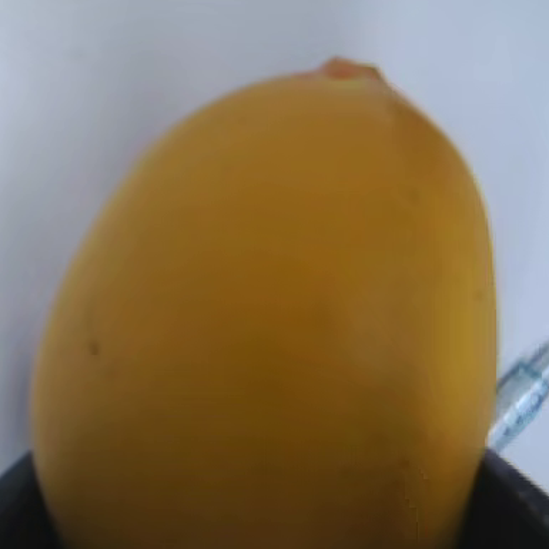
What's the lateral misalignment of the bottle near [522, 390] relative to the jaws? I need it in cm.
Probably 7.6 centimeters to the right.

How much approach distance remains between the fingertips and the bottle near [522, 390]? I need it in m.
0.082 meters from the fingertips.

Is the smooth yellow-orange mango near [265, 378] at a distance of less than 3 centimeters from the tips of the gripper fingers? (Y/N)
N

